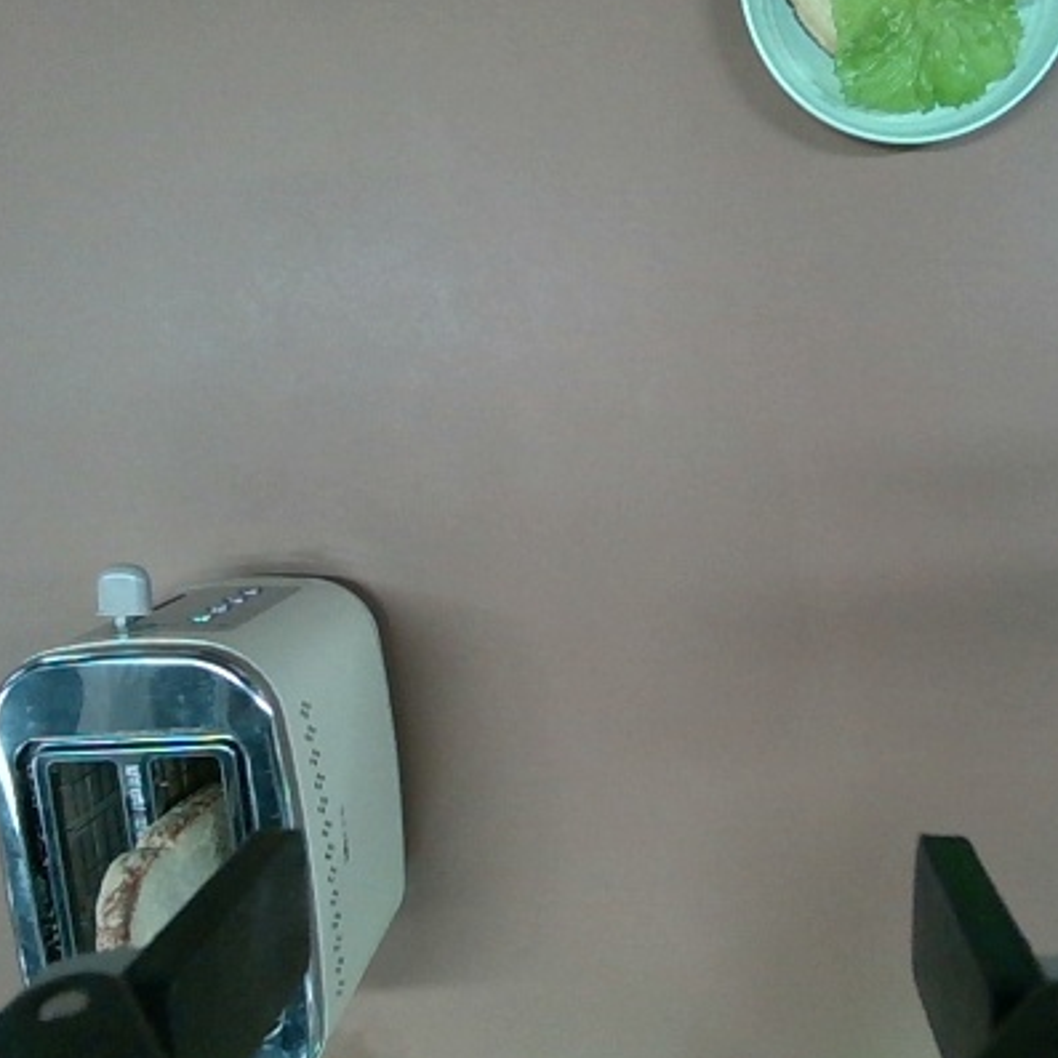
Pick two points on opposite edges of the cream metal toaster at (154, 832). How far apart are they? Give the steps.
Physical size ≈ 21.9 cm
Edge pixels: (2, 840), (401, 821)
Size in the image = √((401 - 2)² + (840 - 821)²) = 399 px
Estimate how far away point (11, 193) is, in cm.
63.9
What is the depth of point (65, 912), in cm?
52.8
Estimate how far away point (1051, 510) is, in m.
0.65
